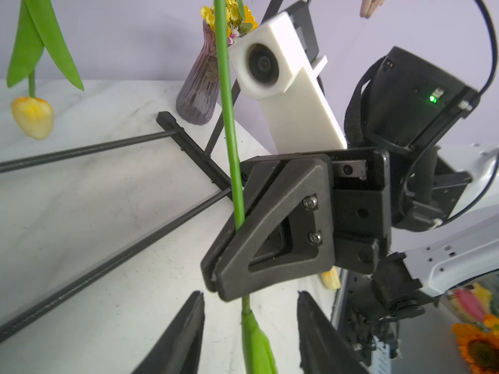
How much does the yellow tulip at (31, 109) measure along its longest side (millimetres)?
~58 mm.
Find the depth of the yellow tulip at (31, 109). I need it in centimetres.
~28.0 cm.
